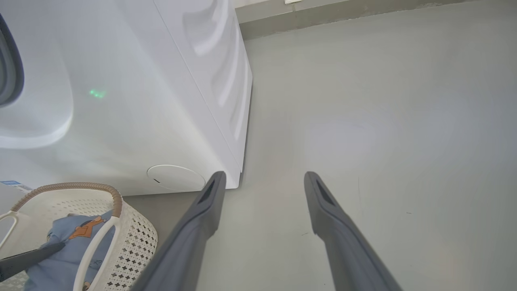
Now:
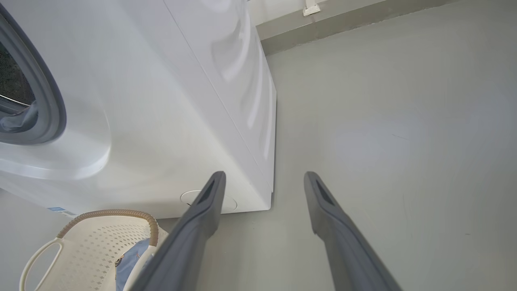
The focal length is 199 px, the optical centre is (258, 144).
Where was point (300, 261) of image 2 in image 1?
[262, 234]
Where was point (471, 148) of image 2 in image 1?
[420, 139]
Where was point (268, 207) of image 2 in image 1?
[236, 186]
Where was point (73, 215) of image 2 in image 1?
[29, 189]
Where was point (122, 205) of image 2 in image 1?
[84, 179]
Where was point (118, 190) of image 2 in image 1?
[79, 162]
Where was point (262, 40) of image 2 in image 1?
[241, 23]
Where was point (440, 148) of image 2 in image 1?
[394, 137]
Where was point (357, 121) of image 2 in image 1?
[325, 109]
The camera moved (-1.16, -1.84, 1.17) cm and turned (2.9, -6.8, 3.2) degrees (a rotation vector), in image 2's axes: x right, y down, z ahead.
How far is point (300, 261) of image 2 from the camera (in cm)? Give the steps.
Match in image 1: (262, 234)
Lens distortion: small
Without the rotation = (262, 234) rotated by (-2.9, 6.8, -3.2) degrees = (292, 246)
Shift in y = 246 - 261 = -15 px
Pixels from centre = 246 - 144 = 102 px
Depth = (focal length * move down - pixels from centre * move ahead) / shift = (199 * (-1.84) - 102 * 1.17) / (-15) = (-366.16 - 119.34) / (-15) = -485.5 / (-15) = 32.4 cm
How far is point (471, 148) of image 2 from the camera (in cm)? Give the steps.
Match in image 1: (420, 139)
Lens distortion: too large to triangulate
Depth by eye: about 33.1 cm
